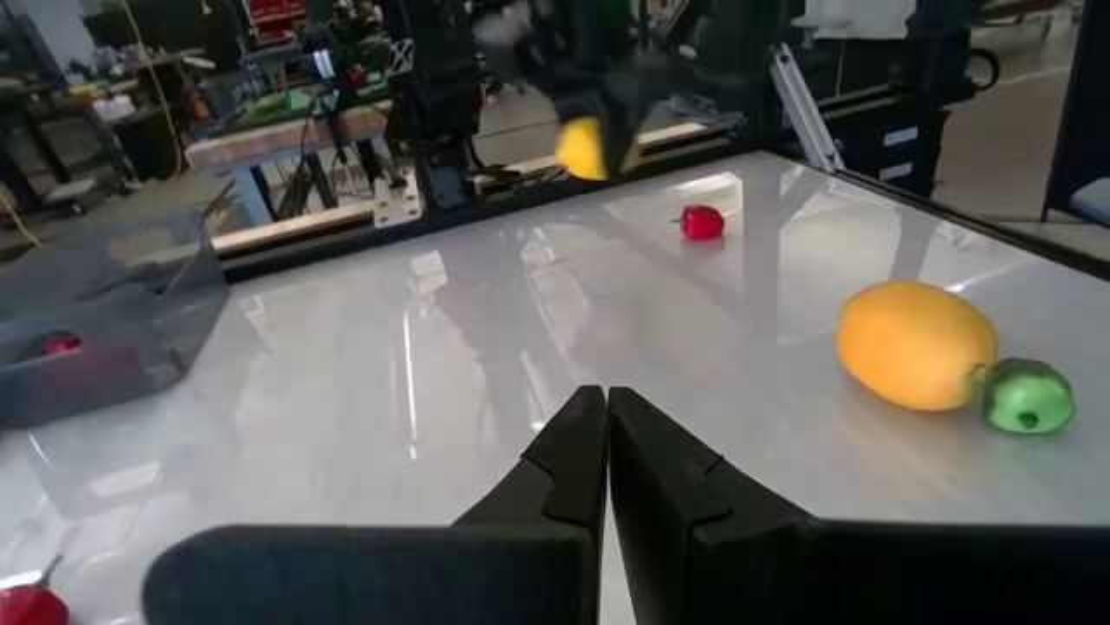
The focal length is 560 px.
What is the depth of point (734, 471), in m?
0.071
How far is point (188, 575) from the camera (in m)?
0.035
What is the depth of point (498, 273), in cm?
47.0
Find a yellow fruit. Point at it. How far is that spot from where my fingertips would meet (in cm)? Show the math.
Where the fingertips would meet: pixel (610, 415), depth ≈ 11.0 cm
Yellow fruit: pixel (914, 337), depth ≈ 24.2 cm
Forward = object depth - fingertip depth = 24.2 - 11.0 = 13.2 cm
Right of the fingertips ≈ 14.5 cm
Down from the fingertips ≈ -1.0 cm
Total distance = sqrt(forward^2 + right^2 + down^2) = sqrt(13.2^2 + 14.5^2 + (-1.0)^2) = 19.6 cm
